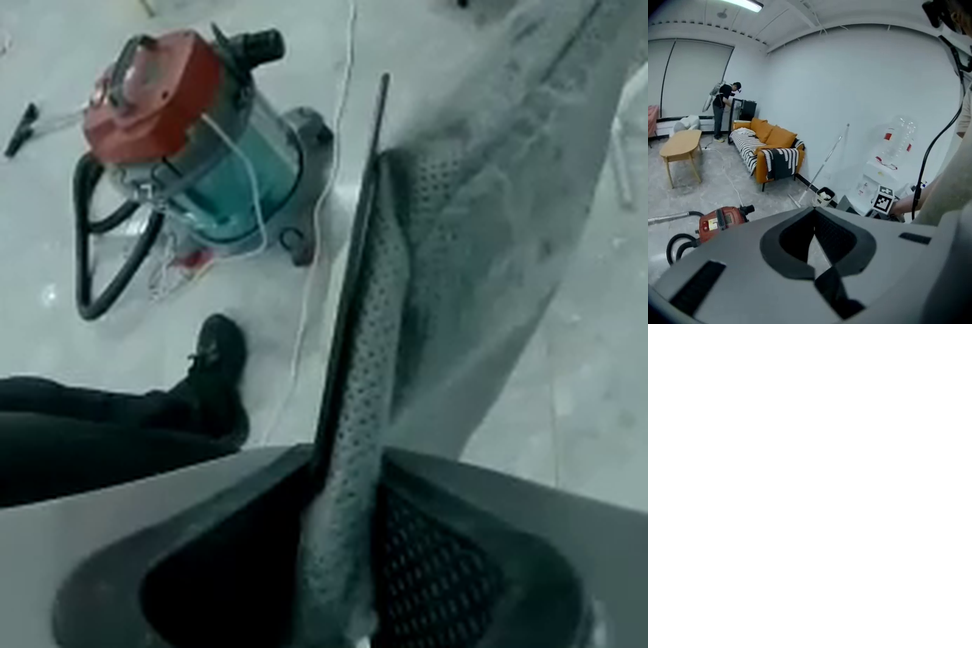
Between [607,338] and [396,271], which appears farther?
[607,338]

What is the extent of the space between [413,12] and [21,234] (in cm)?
148.5

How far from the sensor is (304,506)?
90 mm

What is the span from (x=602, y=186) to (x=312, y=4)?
3.136 ft

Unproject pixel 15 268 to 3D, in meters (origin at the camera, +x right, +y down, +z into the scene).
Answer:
(-1.077, -0.157, 1.285)

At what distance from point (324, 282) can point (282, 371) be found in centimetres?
19.9

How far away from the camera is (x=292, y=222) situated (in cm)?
84.4

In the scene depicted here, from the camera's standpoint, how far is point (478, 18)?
82.7 centimetres

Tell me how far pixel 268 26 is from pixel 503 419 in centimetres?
121.6

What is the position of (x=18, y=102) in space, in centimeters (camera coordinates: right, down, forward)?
(-150.3, -101.0, 160.2)

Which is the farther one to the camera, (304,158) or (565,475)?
(304,158)

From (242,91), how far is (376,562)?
67.4cm

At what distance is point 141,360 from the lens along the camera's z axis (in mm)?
989

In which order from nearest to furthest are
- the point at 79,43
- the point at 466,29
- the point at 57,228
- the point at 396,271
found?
the point at 396,271 < the point at 466,29 < the point at 57,228 < the point at 79,43

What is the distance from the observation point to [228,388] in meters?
0.87

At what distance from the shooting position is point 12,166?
145.8cm

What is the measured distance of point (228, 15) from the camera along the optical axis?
3.773 feet

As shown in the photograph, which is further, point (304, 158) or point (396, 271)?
point (304, 158)

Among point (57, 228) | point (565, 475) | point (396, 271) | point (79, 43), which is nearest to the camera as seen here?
point (396, 271)

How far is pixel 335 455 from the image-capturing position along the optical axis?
0.282ft

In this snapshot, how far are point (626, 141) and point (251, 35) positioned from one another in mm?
733

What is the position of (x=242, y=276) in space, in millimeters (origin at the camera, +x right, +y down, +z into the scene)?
(-181, -103, 928)

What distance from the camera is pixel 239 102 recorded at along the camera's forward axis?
1.961 feet
